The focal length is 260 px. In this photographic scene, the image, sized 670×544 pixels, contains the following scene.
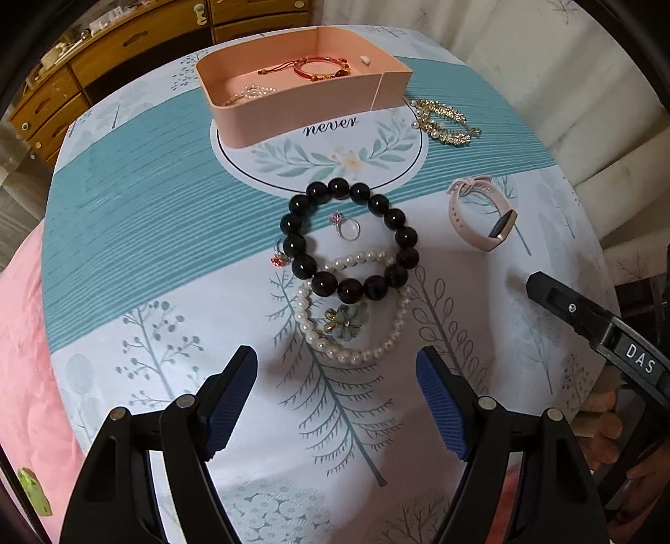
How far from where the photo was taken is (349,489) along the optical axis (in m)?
0.13

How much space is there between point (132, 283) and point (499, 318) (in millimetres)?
282

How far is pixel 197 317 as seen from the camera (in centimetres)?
14.9

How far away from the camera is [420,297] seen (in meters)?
0.17

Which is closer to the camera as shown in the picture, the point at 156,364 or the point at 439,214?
the point at 156,364

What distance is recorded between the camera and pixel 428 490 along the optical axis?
13.7 cm

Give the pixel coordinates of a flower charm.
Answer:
(345,321)

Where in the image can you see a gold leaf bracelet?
[443, 121]

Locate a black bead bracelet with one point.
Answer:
(351, 240)

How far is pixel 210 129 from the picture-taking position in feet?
0.60

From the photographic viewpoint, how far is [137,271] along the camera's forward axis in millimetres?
149

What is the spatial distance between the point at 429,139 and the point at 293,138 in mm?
129

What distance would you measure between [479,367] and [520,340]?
0.05m

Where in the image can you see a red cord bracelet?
(318, 69)

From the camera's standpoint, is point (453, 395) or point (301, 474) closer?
point (453, 395)

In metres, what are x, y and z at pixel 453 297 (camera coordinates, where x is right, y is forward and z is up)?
(0.086, 0.172, -0.010)

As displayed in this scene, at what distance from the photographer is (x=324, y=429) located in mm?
143

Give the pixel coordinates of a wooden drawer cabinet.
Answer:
[104, 55]

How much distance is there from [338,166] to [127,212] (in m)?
0.18

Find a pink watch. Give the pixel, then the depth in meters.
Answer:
(481, 218), 0.193 meters

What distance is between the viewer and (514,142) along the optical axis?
0.24m

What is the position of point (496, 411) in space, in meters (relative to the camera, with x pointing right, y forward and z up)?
(0.054, 0.065, -0.042)

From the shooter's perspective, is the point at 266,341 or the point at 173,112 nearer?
the point at 266,341
